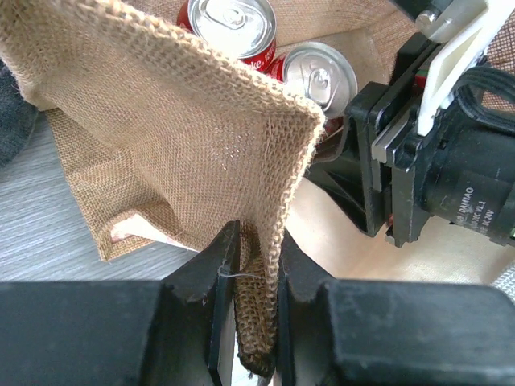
I need to line up with the canvas bag seen at (175,136). How far sideways, in millimeters? Say it as you would aloud. left thirty-eight millimetres
Robot, is the red can seen at (240,27) under 300 millimetres from your finger tips? yes
How far in the gripper's pointing direction does the canvas bag seen at (175,136) lie beyond the fingertips, in millimeters? Say it as you would aloud. thirty-seven millimetres
